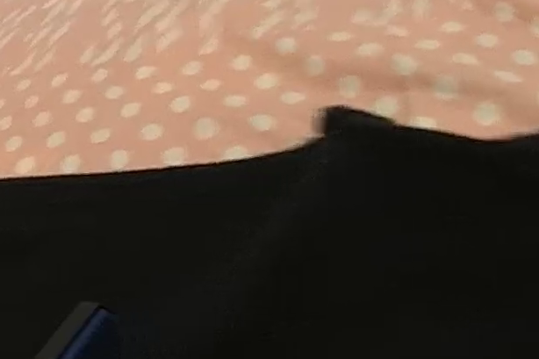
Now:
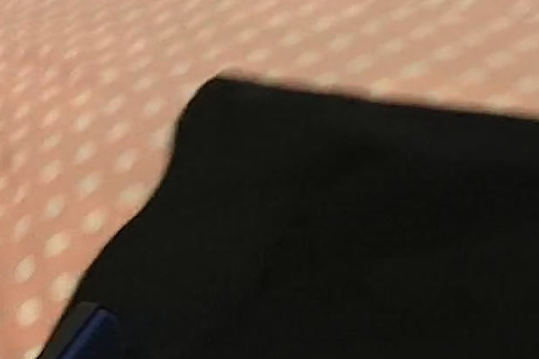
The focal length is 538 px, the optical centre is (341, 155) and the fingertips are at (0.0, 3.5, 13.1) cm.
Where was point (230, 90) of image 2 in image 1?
out of view
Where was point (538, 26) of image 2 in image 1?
[96, 69]
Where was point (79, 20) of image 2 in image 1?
out of view
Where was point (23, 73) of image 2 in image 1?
out of view
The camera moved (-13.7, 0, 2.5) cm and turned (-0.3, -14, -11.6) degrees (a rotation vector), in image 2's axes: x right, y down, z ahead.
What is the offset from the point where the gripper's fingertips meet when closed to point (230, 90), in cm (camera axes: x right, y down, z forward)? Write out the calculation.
In image 1: out of view, so can't triangulate
Depth by eye ≈ 18.7 cm
Right of the camera = (x − centre x) × depth ÷ focal length = (230 − 341) × 18.7 ÷ 538 = -3.9 cm
Down from the camera = (y − centre y) × depth ÷ focal length = (90 − 155) × 18.7 ÷ 538 = -2.3 cm
From the fingertips = (right, down, depth) − fingertips = (-3.9, -2.3, 18.7) − (0.0, 3.5, 13.1) = (-3.9, -5.8, 5.6) cm
Is that point where the fingertips would close? no
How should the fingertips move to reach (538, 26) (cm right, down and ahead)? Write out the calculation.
In image 1: (96, 69)
Lens distortion: too large to triangulate
Depth by eye ≈ 22.8 cm
Right of the camera ≈ 8.9 cm
Down from the camera ≈ -5.9 cm
From the fingertips = (right, down, depth) − fingertips = (8.9, -5.9, 22.8) − (0.0, 3.5, 13.1) = (8.9, -9.4, 9.7) cm
Is that point where the fingertips would close? no
